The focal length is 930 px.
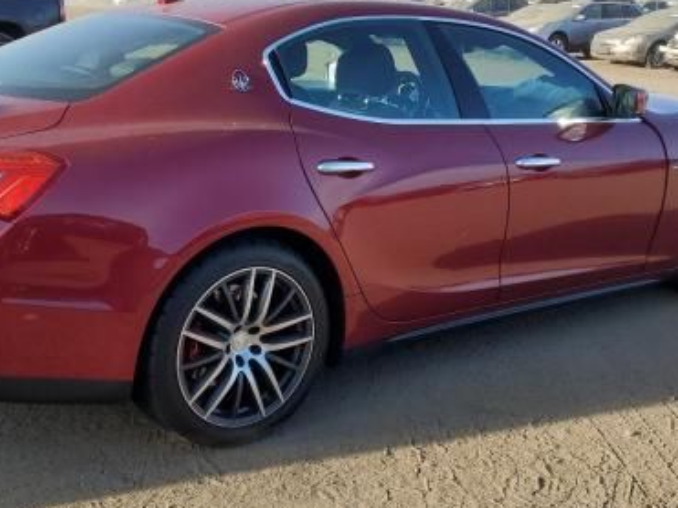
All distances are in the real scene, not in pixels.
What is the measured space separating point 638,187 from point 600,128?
375 mm

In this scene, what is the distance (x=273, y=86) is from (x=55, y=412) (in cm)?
151

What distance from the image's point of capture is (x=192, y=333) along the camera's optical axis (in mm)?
3180

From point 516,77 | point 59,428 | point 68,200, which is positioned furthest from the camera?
point 516,77

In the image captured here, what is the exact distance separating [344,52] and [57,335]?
5.35 feet

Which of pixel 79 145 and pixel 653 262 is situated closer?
pixel 79 145

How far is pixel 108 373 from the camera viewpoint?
3024mm

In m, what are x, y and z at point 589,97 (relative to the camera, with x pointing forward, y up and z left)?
(4.49, 0.76, -1.21)

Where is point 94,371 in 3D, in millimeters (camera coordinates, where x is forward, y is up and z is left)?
(3001, -382, 796)

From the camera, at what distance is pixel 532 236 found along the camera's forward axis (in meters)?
4.11

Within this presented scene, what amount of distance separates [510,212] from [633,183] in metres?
0.87

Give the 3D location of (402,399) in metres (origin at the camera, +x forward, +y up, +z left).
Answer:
(3.84, -0.59, -0.26)

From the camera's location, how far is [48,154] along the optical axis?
2839 mm

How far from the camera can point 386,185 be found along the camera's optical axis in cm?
354

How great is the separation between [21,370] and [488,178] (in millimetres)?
2008

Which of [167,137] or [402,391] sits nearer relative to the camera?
[167,137]

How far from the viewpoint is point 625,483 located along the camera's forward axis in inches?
130

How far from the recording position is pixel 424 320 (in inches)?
152

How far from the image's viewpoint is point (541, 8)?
25.5 m

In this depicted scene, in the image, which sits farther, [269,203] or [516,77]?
[516,77]

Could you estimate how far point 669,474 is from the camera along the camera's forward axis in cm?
339

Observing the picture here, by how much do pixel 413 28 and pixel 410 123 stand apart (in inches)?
19.5

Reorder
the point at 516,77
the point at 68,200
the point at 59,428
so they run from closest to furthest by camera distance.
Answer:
1. the point at 68,200
2. the point at 59,428
3. the point at 516,77
